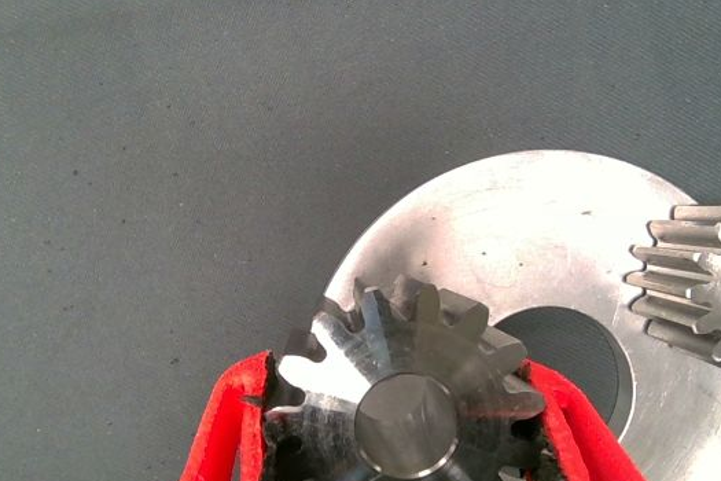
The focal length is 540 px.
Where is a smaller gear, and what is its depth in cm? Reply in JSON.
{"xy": [707, 275], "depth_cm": 12.6}
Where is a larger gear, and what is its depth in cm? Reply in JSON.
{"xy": [398, 401], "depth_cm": 7.6}
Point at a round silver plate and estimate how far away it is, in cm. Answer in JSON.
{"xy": [530, 230], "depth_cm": 15.0}
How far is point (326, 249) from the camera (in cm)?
15.5
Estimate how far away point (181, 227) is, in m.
0.153
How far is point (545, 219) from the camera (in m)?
0.150
